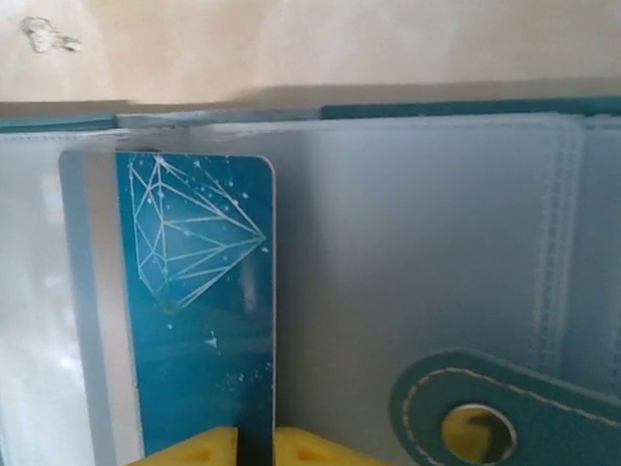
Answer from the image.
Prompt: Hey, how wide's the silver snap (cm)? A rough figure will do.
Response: About 1 cm

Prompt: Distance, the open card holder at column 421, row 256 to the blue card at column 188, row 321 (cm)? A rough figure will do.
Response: About 4 cm

